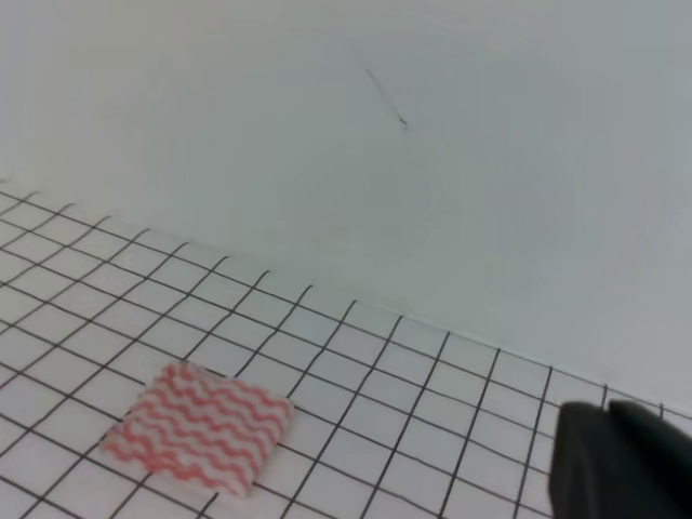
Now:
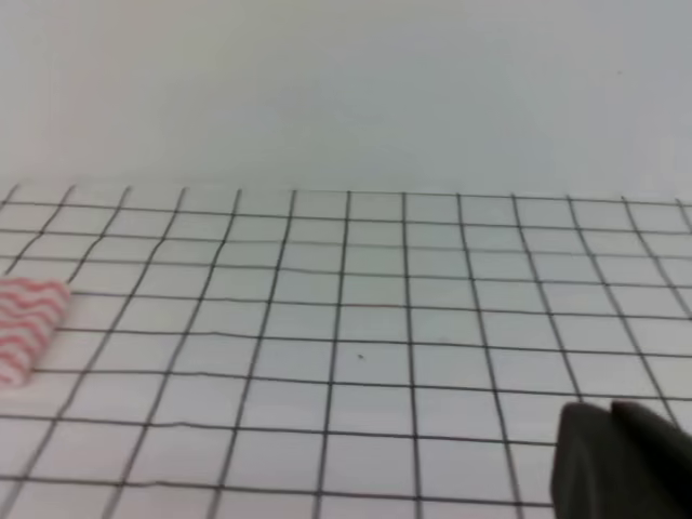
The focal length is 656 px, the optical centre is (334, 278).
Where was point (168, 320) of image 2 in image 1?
[364, 469]
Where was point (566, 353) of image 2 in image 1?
out of view
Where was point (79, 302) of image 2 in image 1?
[298, 425]
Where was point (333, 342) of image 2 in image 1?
out of view
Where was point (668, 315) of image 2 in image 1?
out of view
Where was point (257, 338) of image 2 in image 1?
out of view
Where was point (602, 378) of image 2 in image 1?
out of view
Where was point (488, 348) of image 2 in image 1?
out of view
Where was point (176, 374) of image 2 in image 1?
out of view
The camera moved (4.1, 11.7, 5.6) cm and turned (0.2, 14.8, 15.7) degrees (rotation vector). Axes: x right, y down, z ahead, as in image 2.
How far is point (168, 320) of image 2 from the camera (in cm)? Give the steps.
Match in image 1: (364, 469)
Lens distortion: small
With the camera's turn undone = (364, 469) rotated by (-0.2, -14.8, -15.7) degrees = (247, 482)
Parallax in y = 482 - 320 = 162 px
Pixels from centre = 482 - 278 = 204 px
Depth = (focal length * move down - pixels from centre * move ahead) / parallax = (656 * 11.7 - 204 * 5.6) / 162 = (7675.2 - 1142.4) / 162 = 6532.8 / 162 = 40.3 cm
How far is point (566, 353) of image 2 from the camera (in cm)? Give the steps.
Match in image 1: out of view, so can't triangulate
Estimated depth ~ 40.9 cm
